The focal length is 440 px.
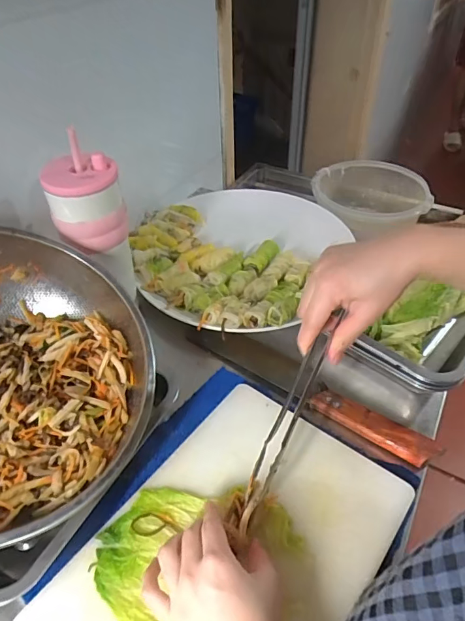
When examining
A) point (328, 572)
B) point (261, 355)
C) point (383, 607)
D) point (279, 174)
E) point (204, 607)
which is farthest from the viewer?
point (279, 174)

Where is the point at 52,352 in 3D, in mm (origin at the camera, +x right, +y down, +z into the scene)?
(-198, 46, 486)

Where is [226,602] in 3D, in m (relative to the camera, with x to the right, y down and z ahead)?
(-0.004, 0.201, 0.304)

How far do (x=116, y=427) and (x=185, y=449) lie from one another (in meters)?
0.07

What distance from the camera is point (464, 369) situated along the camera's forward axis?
48.0 cm

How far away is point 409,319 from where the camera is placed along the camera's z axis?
1.770 feet

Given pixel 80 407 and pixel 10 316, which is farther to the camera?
pixel 10 316

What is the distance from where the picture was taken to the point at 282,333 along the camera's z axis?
57.4 centimetres

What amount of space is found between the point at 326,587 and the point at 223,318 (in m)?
0.31

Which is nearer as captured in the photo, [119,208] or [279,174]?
[119,208]

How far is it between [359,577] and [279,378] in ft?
0.75

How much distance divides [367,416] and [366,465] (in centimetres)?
5.8

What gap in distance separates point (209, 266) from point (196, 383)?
197mm

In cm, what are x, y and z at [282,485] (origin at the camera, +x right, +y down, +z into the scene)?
(5.0, 17.4, 44.0)

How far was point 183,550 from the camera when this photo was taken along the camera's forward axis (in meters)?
0.35

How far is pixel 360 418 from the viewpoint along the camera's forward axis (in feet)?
1.59

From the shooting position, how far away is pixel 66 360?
1.596 feet

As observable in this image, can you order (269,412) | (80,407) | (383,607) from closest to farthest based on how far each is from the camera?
(383,607), (80,407), (269,412)

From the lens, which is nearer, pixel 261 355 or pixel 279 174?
pixel 261 355

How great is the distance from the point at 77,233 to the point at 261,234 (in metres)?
0.34

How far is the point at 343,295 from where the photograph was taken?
14.76 inches

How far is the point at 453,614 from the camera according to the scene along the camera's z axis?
23.1 cm

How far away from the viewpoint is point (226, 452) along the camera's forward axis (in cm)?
46.4
